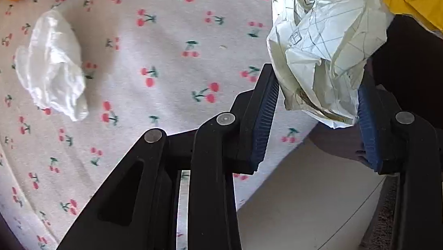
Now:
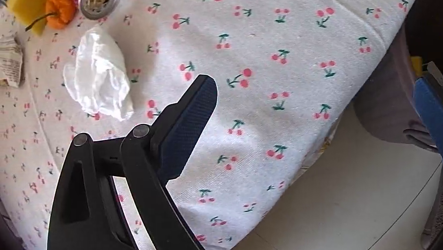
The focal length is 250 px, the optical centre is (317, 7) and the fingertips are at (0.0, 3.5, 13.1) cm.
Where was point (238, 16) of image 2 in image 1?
[209, 22]
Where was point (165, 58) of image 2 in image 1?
[125, 57]
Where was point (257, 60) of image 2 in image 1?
[226, 75]
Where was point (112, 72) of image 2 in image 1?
[67, 67]
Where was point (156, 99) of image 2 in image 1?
[112, 101]
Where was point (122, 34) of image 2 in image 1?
[80, 20]
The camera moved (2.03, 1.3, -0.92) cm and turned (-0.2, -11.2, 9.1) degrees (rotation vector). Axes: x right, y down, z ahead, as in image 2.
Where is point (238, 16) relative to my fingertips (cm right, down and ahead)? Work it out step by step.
Match in image 1: (209, 22)
Lens distortion: too large to triangulate
Depth ≈ 18.7 cm
Right of the camera ≈ -6.1 cm
Down from the camera ≈ 0.7 cm
From the fingertips = (right, down, depth) − fingertips = (-6.1, 0.7, 18.7) − (0.0, 3.5, 13.1) = (-6.1, -2.8, 5.6) cm
Between the fingers? no
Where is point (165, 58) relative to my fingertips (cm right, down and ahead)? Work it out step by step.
Match in image 1: (125, 57)
Lens distortion: too large to triangulate
Depth ≈ 16.3 cm
Right of the camera ≈ -11.5 cm
Down from the camera ≈ 3.9 cm
From the fingertips = (right, down, depth) − fingertips = (-11.5, 3.9, 16.3) − (0.0, 3.5, 13.1) = (-11.5, 0.4, 3.2) cm
Between the fingers? no
